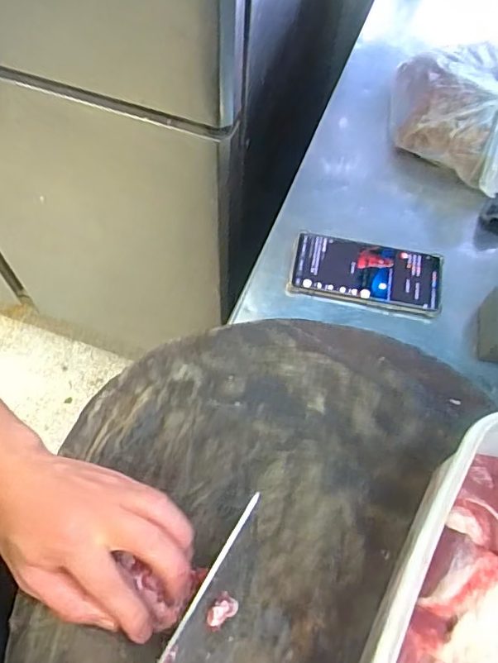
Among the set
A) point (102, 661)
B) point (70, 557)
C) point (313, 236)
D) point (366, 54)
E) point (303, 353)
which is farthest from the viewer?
point (366, 54)

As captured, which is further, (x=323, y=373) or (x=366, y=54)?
(x=366, y=54)

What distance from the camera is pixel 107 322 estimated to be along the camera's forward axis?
1.154m

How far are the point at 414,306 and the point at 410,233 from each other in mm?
101

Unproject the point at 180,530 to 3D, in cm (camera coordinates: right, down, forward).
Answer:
(-4.4, 12.8, 33.7)

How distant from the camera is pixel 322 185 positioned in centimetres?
64.6

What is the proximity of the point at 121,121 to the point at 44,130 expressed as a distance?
0.434 ft

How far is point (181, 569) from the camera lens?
32.7 cm

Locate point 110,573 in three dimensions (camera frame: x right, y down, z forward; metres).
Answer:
(-0.083, 0.145, 0.316)

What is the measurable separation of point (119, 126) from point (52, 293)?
60.7 cm

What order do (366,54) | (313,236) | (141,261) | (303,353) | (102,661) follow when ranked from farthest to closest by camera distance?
1. (141,261)
2. (366,54)
3. (313,236)
4. (303,353)
5. (102,661)

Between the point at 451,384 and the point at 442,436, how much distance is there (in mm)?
48

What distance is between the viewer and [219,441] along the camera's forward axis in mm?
419

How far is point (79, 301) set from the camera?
3.656ft

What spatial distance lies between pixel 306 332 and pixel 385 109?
41.9 cm

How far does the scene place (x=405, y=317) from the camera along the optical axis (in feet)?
1.885

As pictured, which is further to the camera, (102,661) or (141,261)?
(141,261)

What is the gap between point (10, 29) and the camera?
0.573 meters

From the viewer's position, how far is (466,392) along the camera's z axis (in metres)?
0.441

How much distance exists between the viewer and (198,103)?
0.589 meters

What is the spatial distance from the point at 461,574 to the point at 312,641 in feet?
0.380

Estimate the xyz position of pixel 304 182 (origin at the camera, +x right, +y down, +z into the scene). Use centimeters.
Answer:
(6.8, -18.4, 64.6)

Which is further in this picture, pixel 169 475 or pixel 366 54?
pixel 366 54
